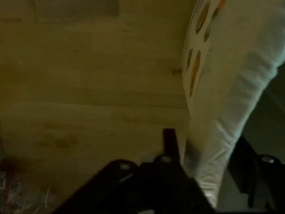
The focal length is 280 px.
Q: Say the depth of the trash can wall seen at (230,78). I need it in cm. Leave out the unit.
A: 12.0
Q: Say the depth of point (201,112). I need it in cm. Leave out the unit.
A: 14.1
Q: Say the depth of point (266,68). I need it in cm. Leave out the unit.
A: 11.2
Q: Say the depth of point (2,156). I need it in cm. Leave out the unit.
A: 37.9
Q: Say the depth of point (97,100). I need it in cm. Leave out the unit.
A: 35.0
